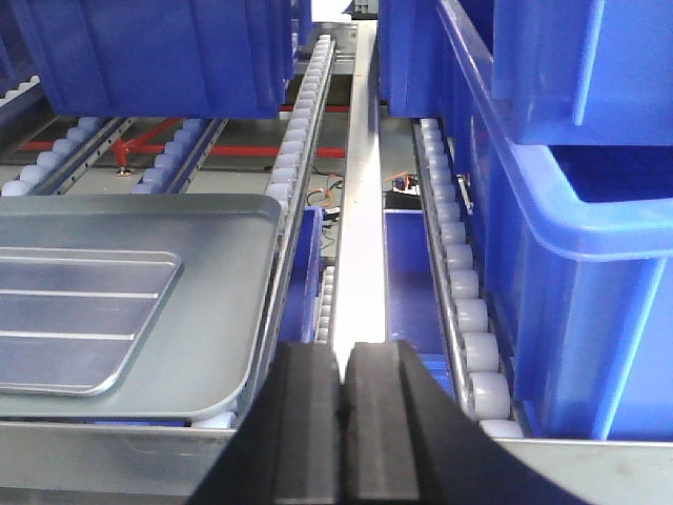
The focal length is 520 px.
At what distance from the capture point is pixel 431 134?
2.223ft

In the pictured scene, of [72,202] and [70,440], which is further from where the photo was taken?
[72,202]

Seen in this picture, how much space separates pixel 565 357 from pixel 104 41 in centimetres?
63.0

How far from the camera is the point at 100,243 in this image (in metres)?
0.461

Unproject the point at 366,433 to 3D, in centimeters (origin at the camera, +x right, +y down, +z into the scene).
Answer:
(0.5, 3.2, 8.4)

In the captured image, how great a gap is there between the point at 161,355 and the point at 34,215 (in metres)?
0.254

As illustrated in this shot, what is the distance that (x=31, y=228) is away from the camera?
0.487m

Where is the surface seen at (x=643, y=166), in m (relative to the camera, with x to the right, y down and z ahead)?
(0.332, -0.075, 0.569)

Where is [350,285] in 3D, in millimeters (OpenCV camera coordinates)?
(11, 39, 400)

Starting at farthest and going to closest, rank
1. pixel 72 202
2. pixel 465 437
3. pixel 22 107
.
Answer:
pixel 22 107
pixel 72 202
pixel 465 437

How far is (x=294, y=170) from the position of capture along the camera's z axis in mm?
565

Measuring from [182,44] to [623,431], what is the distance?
594 mm

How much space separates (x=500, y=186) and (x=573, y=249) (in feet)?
0.495

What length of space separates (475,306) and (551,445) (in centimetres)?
14.3

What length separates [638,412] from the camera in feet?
0.892

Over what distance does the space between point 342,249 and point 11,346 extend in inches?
9.80

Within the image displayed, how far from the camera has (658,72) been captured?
0.257m

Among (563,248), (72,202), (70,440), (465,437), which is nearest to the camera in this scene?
(465,437)

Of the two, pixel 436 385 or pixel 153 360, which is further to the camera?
pixel 153 360

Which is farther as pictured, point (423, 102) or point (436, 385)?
point (423, 102)

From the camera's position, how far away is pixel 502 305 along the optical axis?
1.218 ft

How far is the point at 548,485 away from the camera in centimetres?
6.5

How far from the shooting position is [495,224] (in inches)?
14.63
